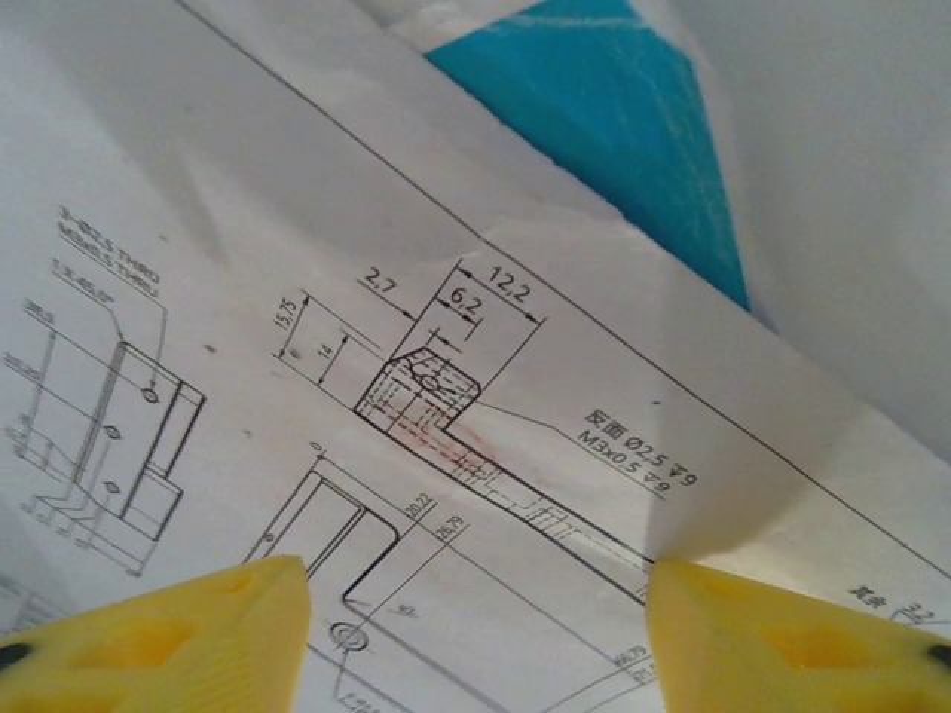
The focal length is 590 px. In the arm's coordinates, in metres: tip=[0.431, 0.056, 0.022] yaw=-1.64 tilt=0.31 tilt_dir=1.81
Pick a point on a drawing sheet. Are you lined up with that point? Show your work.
Drawing sheet: pixel (446, 416)
Going straight down, the gripper lands at: (491, 554)
Gap right in the image: about -0.007 m
Gap up in the image: about 0.028 m
Image right, in the arm's axes = (cos(yaw), sin(yaw)) = (cos(-1.64), sin(-1.64)) = (-0.069, -0.998)
Image up, in the arm's axes = (-sin(yaw), cos(yaw)) = (0.998, -0.069)
Move = gap right * image right + gap up * image up = -0.007 * (-0.069, -0.998) + 0.028 * (0.998, -0.069) = (0.028, 0.005) m
Target = tip + move = (0.431, 0.056) + (0.028, 0.005) = (0.459, 0.061) m
Length of the move = sqrt(0.028^2 + 0.005^2) = 0.028 m
Lined up (within 0.02 m)? 0.028 >= 0.02, so no
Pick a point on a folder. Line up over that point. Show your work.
Folder: pixel (611, 119)
Going straight down, the gripper lands at: (491, 554)
Gap right in the image: about 0.013 m
Gap up in the image: about 0.069 m
Image right, in the arm's axes = (cos(yaw), sin(yaw)) = (cos(-1.64), sin(-1.64)) = (-0.069, -0.998)
Image up, in the arm's axes = (-sin(yaw), cos(yaw)) = (0.998, -0.069)
Move = gap right * image right + gap up * image up = 0.013 * (-0.069, -0.998) + 0.069 * (0.998, -0.069) = (0.068, -0.018) m
Target = tip + move = (0.431, 0.056) + (0.068, -0.018) = (0.499, 0.038) m
Length of the move = sqrt(0.068^2 + (-0.018)^2) = 0.070 m
Lined up before the move (within 0.02 m)? 0.070 >= 0.02, so no
